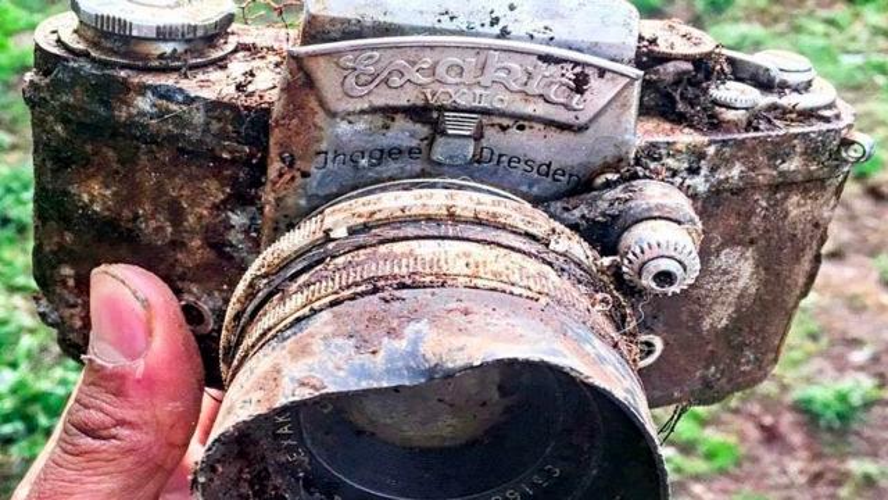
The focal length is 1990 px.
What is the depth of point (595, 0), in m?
0.34
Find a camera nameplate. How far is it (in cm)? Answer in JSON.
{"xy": [464, 78], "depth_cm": 33.1}
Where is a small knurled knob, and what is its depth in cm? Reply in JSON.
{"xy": [659, 257], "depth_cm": 33.4}
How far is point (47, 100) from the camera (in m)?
0.35
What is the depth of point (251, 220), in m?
0.35
